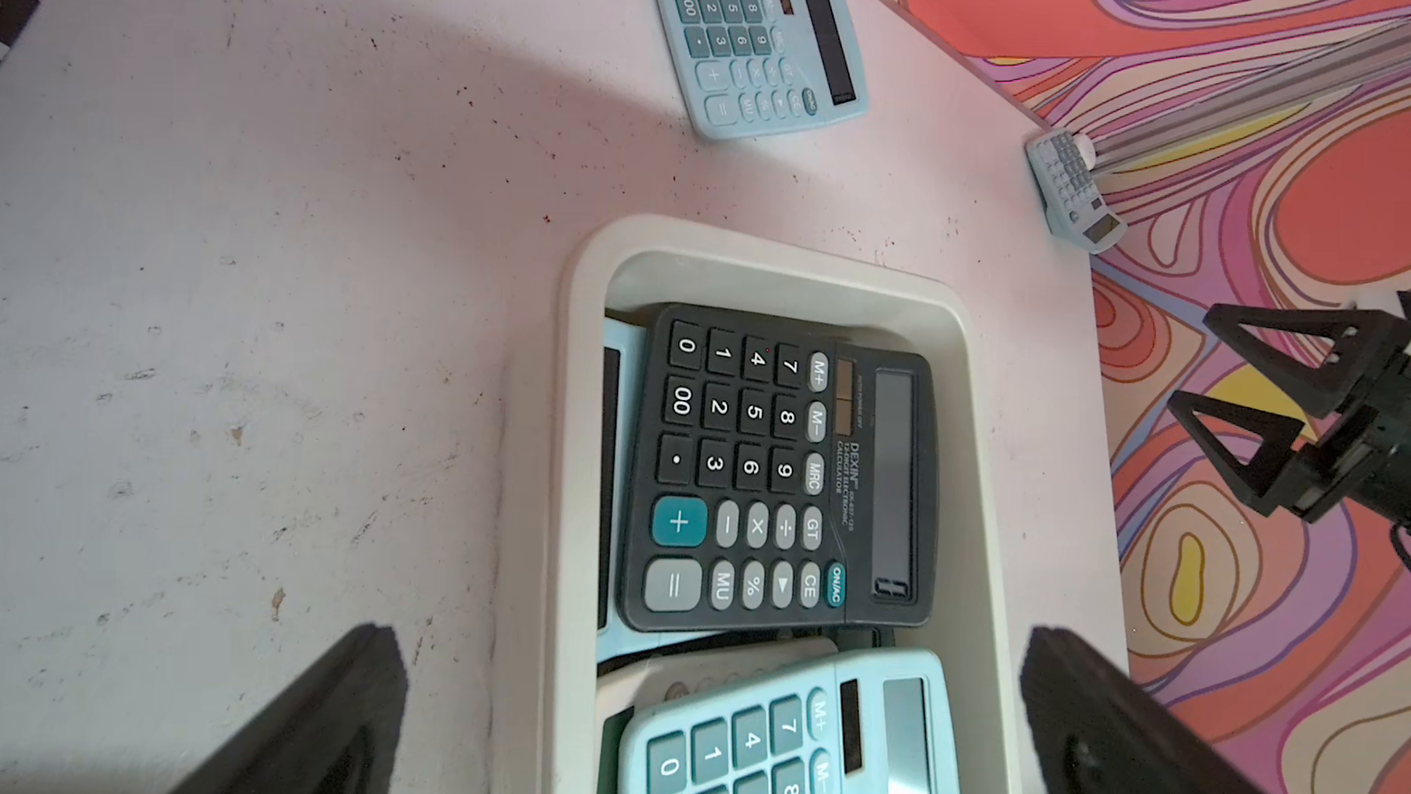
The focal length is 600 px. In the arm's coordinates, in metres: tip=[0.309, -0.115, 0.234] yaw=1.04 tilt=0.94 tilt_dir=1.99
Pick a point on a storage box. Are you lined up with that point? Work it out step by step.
Storage box: pixel (648, 259)
Spot straight below the gripper: (557, 597)
Error right in the picture ≈ 0.025 m
Error up in the picture ≈ 0.094 m
Picture right, in the arm's axes = (cos(yaw), sin(yaw)) = (cos(1.04), sin(1.04)) = (0.506, 0.862)
Picture up, in the arm's axes = (-sin(yaw), cos(yaw)) = (-0.862, 0.506)
Move = error right × picture right + error up × picture up = 0.025 × (0.506, 0.862) + 0.094 × (-0.862, 0.506) = (-0.068, 0.069) m
New position = tip + move = (0.309, -0.115) + (-0.068, 0.069) = (0.241, -0.046) m
Distance to move = √((-0.068)² + 0.069²) = 0.097 m
Lined up (within 0.02 m)? 0.097 ≥ 0.02, so no
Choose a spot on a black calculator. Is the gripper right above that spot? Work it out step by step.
Black calculator: pixel (779, 525)
Spot straight below the gripper: (557, 597)
Error right in the picture ≈ 0.109 m
Error up in the picture ≈ 0.012 m
Picture right, in the arm's axes = (cos(yaw), sin(yaw)) = (cos(1.04), sin(1.04)) = (0.506, 0.862)
Picture up, in the arm's axes = (-sin(yaw), cos(yaw)) = (-0.862, 0.506)
Move = error right × picture right + error up × picture up = 0.109 × (0.506, 0.862) + 0.012 × (-0.862, 0.506) = (0.045, 0.100) m
New position = tip + move = (0.309, -0.115) + (0.045, 0.100) = (0.354, -0.015) m
Distance to move = √(0.045² + 0.100²) = 0.110 m
Lined up (within 0.02 m)? 0.110 ≥ 0.02, so no
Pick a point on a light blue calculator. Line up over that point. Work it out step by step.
Light blue calculator: pixel (755, 15)
Spot straight below the gripper: (557, 597)
Error right in the picture ≈ 0.161 m
Error up in the picture ≈ 0.324 m
Picture right, in the arm's axes = (cos(yaw), sin(yaw)) = (cos(1.04), sin(1.04)) = (0.506, 0.862)
Picture up, in the arm's axes = (-sin(yaw), cos(yaw)) = (-0.862, 0.506)
Move = error right × picture right + error up × picture up = 0.161 × (0.506, 0.862) + 0.324 × (-0.862, 0.506) = (-0.198, 0.303) m
New position = tip + move = (0.309, -0.115) + (-0.198, 0.303) = (0.111, 0.188) m
Distance to move = √((-0.198)² + 0.303²) = 0.362 m
Lined up already (within 0.02 m)? 0.362 ≥ 0.02, so no
